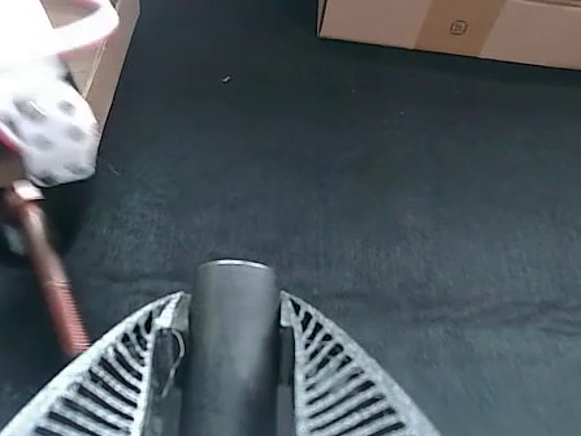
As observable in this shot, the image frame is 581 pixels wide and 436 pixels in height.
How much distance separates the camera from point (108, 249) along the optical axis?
0.262 metres

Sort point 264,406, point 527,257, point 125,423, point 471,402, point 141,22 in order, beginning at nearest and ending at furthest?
point 125,423
point 264,406
point 471,402
point 527,257
point 141,22

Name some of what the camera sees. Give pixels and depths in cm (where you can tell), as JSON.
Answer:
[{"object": "bolt", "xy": [50, 285]}, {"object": "dark sleeve", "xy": [229, 349], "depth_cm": 12.0}]

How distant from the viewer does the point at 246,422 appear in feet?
0.383

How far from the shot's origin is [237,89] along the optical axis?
34.0 centimetres

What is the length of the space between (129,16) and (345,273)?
0.205m

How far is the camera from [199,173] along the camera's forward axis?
0.297 metres

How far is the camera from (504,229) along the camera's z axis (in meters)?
0.299

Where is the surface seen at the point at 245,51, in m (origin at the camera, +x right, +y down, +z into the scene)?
(-0.028, -0.103, 0.362)

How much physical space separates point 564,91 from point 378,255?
187 mm

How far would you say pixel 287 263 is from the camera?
0.270 meters

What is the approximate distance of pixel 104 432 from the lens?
0.291 ft

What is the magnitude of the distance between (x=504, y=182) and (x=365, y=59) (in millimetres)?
117

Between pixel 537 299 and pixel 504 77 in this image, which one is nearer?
pixel 537 299

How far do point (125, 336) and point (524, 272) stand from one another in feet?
0.726

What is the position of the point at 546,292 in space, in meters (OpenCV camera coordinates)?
(0.119, 0.035, 0.278)

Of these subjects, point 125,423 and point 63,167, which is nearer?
point 125,423

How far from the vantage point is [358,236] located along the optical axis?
0.933ft
